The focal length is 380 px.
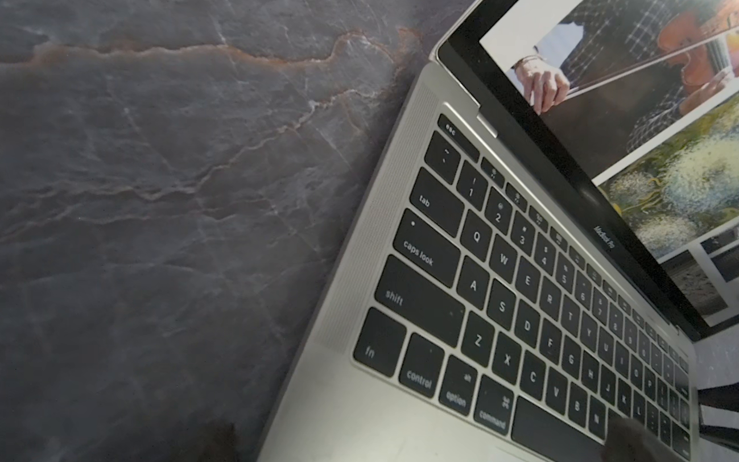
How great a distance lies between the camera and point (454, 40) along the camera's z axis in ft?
0.530

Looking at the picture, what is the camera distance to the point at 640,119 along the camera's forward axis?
0.574 ft

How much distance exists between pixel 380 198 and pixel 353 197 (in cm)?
1.0

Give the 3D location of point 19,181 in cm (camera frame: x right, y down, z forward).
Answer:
(-7.6, -1.0, 9.3)

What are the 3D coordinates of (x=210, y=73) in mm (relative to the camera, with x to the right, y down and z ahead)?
(-46, -44, 119)

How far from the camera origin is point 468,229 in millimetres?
160

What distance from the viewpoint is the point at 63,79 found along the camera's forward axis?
10.0 cm

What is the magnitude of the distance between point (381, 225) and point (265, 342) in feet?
0.168

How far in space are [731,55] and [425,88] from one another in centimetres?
13.8

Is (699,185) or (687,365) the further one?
(687,365)

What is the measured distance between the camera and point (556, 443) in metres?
0.166

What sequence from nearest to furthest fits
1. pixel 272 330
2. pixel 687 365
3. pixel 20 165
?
1. pixel 20 165
2. pixel 272 330
3. pixel 687 365

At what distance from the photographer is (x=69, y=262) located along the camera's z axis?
0.310 ft

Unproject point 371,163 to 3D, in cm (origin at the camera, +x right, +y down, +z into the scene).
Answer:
(0.2, -2.4, 14.7)

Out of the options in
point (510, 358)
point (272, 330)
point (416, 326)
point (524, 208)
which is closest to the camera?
point (272, 330)

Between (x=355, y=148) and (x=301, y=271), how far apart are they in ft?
0.158

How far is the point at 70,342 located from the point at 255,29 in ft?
0.316

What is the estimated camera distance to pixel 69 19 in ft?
0.339

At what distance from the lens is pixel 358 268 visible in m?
0.127

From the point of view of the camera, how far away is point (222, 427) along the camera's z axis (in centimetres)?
10.3

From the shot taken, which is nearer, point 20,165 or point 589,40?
point 20,165

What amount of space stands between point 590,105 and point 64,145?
19.6 centimetres
